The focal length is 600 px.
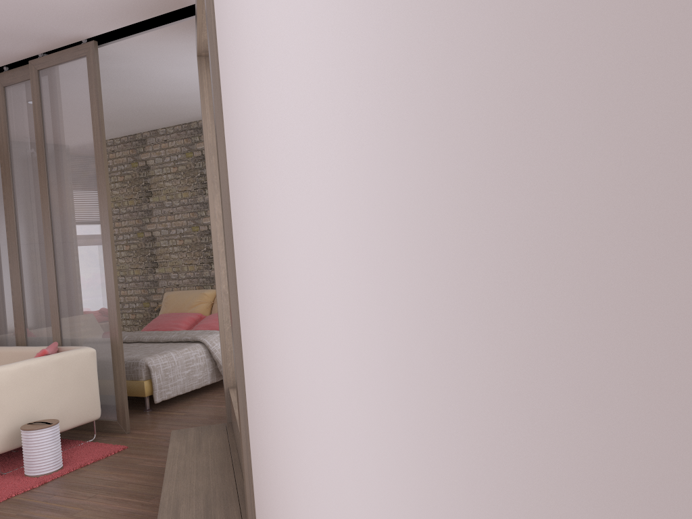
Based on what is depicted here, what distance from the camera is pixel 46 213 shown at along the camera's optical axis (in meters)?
5.20

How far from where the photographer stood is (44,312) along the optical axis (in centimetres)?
537

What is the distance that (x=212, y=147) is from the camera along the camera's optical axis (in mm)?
4111

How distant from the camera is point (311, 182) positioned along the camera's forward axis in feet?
2.29

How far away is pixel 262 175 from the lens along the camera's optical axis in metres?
1.17

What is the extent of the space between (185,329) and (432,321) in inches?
289

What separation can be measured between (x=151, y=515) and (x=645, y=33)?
3.61m

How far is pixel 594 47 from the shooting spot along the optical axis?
0.66 ft

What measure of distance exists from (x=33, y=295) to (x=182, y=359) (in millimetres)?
1460

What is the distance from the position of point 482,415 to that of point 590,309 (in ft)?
0.37

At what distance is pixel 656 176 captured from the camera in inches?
7.0

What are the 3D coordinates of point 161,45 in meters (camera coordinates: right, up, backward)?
(-1.59, 1.84, -5.16)

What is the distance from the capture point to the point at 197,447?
3623 mm

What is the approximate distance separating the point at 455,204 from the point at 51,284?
5573 mm

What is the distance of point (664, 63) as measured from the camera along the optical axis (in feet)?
0.57

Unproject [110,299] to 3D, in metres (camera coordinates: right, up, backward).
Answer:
(-1.93, -0.32, -4.92)

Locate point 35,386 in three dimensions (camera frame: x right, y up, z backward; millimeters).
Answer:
(-2225, -913, -4294)

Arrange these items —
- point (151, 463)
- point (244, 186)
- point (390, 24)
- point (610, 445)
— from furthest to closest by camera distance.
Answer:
point (151, 463), point (244, 186), point (390, 24), point (610, 445)

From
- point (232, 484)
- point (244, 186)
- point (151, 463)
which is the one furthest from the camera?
point (151, 463)

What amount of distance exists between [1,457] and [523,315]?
17.1ft

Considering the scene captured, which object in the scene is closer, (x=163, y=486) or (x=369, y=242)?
(x=369, y=242)

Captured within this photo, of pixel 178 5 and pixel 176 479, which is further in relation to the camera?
pixel 178 5

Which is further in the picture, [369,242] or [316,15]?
[316,15]
